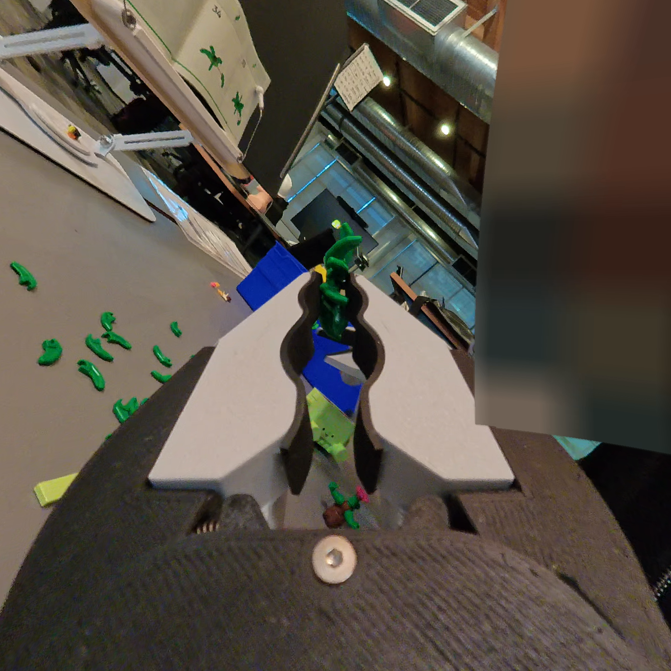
is the camera less than 30 cm away from the lime-green pot at 328,429
Nope.
Please identify which of the blue bin at 272,281 and the spot at 294,360 is nearest the camera.
The spot at 294,360.
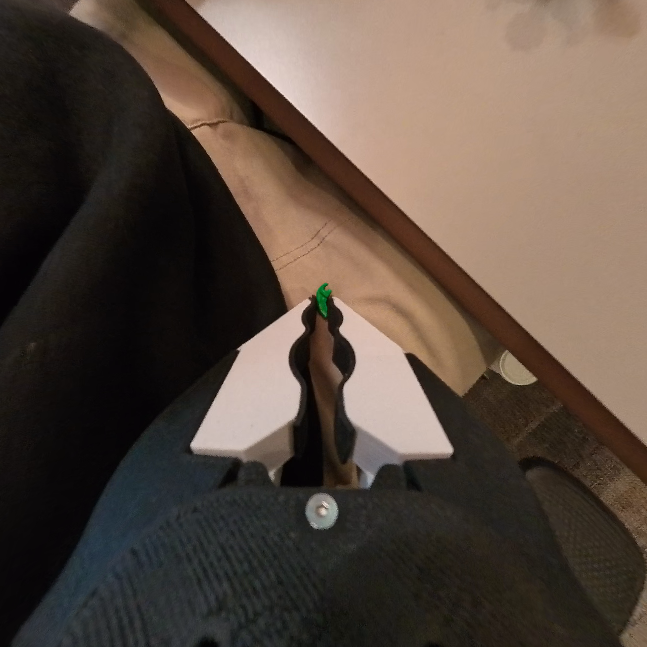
is the camera less than 7.7 cm away from the spot at 433,302
Nope.
Please identify which of the black sleeve at 87,210 and the spot at 481,241 is nearest the camera.
The black sleeve at 87,210.
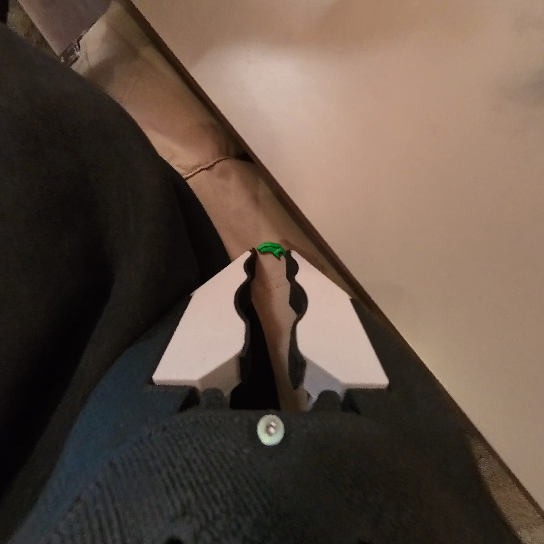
is the camera less than 20 cm away from the black garment at 73,235
Yep.
Please identify which of the spot at 415,63 and the spot at 279,247 is nearest the camera.
The spot at 415,63.
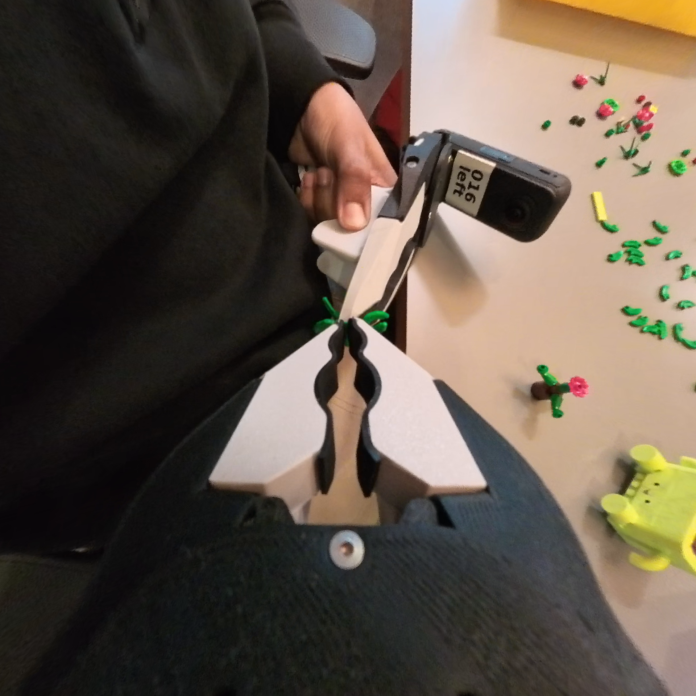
is the camera less than 50 cm away from the bench at 489,301
Yep.
Please identify which of the spot at 38,691 and the small built flower at 557,389 is nearest the camera.
The spot at 38,691.
